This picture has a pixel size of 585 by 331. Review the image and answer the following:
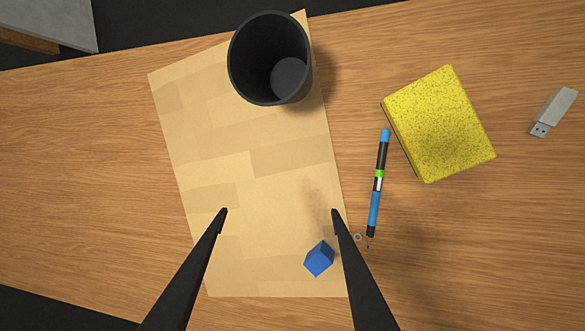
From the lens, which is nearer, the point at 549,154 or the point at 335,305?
the point at 549,154

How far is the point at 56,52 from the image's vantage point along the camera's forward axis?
1.268 metres

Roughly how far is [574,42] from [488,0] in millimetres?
83

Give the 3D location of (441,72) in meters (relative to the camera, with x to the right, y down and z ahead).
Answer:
(0.139, -0.086, 0.196)

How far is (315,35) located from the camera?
25.1 cm

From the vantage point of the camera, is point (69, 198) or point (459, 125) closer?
point (459, 125)

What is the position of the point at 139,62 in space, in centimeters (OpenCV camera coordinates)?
(-23.5, -15.8, 32.5)

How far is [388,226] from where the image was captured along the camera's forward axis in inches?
10.32

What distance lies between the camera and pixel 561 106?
19.5cm

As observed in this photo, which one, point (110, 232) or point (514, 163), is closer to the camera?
point (514, 163)

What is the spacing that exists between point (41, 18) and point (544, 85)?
67.74 inches

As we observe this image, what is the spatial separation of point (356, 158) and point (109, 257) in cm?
50.0

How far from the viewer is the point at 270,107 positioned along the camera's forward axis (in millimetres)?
277

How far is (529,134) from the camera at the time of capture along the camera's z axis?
21.2cm

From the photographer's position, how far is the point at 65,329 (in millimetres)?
1749

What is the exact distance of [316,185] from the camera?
0.276 metres

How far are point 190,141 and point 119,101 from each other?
0.150m
